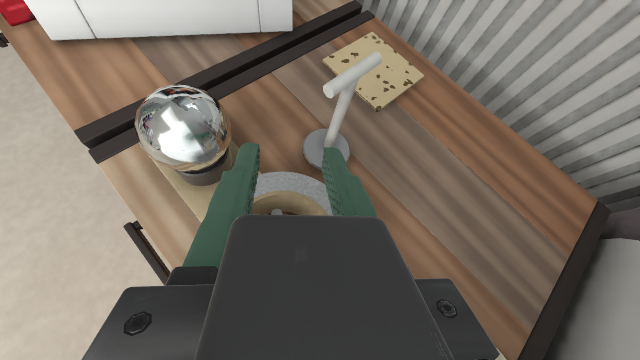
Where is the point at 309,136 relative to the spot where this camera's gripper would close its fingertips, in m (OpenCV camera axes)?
(0.007, -0.031, 0.104)

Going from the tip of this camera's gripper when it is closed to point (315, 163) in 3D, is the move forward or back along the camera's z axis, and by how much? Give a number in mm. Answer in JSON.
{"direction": "forward", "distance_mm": 93}

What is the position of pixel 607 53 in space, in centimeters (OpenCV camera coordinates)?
(34.0, -15.0, 30.0)

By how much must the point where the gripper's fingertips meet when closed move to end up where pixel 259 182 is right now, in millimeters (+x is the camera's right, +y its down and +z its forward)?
(-29, 17, 33)

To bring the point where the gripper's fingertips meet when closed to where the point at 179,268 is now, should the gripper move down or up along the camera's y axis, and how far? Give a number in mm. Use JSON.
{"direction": "down", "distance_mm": 40}

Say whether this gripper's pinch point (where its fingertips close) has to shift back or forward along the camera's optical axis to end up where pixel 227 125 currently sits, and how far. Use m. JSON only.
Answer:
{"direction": "forward", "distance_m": 0.029}

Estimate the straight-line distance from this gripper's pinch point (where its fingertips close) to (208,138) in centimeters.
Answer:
6.3

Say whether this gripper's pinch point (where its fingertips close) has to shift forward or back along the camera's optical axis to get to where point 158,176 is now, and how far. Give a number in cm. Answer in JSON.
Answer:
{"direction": "forward", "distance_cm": 7.0}

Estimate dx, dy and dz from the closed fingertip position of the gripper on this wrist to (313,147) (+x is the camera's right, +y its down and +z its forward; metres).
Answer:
(0.012, -0.019, 0.100)

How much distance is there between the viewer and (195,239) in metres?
0.085

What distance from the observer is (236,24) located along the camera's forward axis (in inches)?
12.25

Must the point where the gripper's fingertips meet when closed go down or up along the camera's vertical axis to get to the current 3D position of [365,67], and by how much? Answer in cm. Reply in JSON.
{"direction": "up", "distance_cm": 6.2}

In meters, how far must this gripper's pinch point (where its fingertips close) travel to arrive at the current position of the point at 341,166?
0.040

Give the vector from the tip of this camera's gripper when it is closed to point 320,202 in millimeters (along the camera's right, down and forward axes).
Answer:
(19, 33, 34)

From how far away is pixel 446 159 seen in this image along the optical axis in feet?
0.978

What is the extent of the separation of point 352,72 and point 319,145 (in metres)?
0.107

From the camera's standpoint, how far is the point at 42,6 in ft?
0.823

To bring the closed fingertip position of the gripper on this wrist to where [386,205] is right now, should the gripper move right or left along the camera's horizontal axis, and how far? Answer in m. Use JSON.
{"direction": "right", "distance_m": 0.087}
